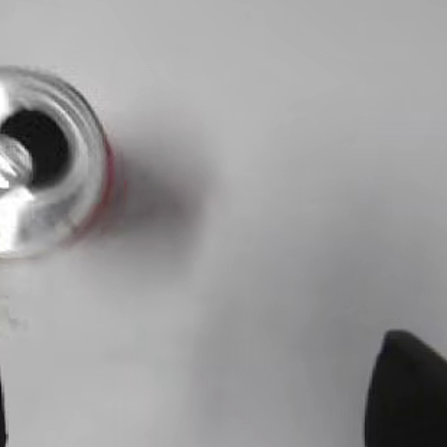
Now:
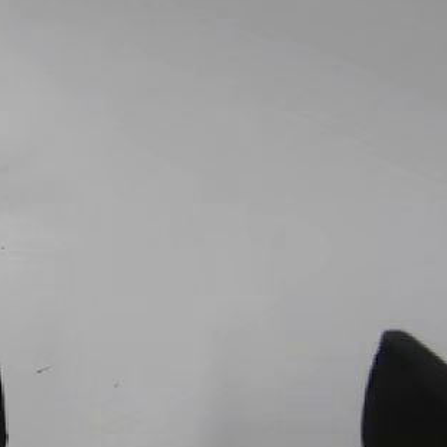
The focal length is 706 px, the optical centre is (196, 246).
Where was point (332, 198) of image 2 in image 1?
out of view
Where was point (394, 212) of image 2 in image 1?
out of view
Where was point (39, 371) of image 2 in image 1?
out of view
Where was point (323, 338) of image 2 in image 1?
out of view
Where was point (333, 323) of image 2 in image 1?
out of view
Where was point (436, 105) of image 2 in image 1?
out of view
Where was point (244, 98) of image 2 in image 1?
out of view
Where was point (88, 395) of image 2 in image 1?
out of view
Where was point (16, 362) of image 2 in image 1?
out of view
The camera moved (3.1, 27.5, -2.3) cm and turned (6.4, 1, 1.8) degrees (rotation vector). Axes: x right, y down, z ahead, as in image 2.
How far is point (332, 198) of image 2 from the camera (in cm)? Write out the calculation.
In image 1: out of view, so can't triangulate
Depth ≈ 33.0 cm
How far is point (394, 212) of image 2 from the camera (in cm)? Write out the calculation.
In image 1: out of view, so can't triangulate
Depth ≈ 33.1 cm
